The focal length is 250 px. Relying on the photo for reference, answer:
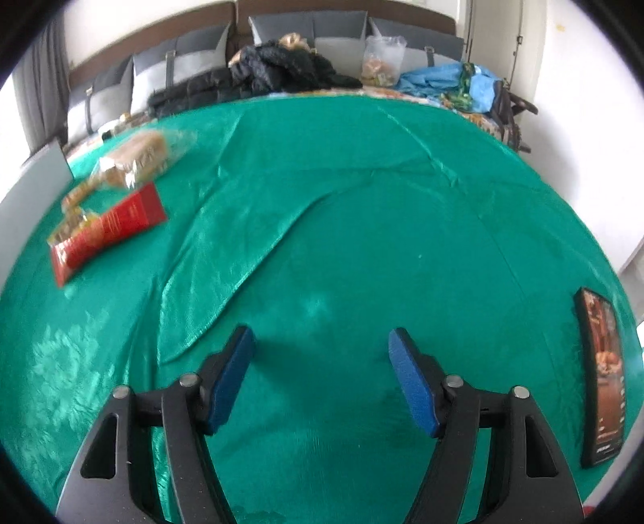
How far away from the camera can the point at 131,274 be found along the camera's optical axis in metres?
0.14

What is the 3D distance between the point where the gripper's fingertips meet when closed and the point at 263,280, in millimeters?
47

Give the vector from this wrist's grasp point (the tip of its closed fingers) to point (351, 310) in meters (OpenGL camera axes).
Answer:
(0.016, 0.013, -0.003)

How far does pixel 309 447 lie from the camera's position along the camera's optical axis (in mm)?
89

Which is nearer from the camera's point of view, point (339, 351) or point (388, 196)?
point (339, 351)

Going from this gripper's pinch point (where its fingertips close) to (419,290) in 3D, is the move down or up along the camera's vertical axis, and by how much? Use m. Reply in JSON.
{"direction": "up", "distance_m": 0.023}

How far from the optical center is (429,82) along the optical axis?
89.6 cm

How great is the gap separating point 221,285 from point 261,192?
0.10 meters

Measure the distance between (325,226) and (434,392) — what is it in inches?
5.14

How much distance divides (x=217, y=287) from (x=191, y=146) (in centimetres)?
25.0

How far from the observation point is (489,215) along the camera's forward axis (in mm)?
189

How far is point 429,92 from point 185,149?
1.10 metres

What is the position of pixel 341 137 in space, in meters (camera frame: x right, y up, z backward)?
(0.027, 0.162, -0.279)

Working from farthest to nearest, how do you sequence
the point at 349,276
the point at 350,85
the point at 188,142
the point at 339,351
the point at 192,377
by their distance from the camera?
1. the point at 350,85
2. the point at 188,142
3. the point at 349,276
4. the point at 339,351
5. the point at 192,377

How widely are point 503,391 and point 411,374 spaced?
0.07m

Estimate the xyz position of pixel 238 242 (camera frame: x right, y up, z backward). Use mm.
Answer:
(-55, 17, -163)

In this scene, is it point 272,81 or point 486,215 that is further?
point 272,81

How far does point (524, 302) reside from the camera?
132 millimetres

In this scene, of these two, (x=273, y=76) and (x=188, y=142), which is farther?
(x=273, y=76)

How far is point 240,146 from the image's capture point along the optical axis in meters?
0.26

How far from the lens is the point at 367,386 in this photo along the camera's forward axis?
0.11m

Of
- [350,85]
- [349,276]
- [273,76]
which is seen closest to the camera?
[349,276]

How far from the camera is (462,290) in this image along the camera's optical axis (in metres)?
0.14

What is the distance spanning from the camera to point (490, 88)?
726mm

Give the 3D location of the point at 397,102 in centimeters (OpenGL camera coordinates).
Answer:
(17.1, 36.1, -44.0)

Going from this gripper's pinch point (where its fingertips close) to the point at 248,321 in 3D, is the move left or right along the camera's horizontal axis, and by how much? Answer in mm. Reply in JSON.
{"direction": "left", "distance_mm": 39}

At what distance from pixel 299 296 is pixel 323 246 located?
0.04 metres
